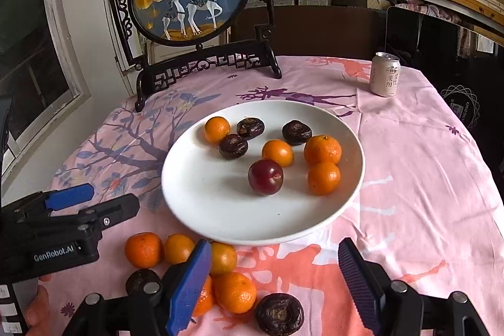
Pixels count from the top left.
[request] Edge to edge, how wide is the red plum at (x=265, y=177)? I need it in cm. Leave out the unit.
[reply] 4.0
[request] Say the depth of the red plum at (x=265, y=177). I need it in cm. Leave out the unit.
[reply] 24.2
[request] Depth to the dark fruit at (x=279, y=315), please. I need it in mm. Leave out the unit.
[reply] 162
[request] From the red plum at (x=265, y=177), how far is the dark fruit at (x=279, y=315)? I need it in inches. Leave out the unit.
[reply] 5.5
